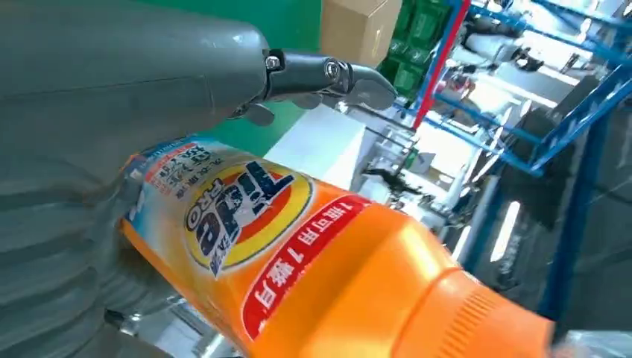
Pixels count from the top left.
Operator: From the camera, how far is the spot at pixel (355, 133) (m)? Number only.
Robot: 1.65
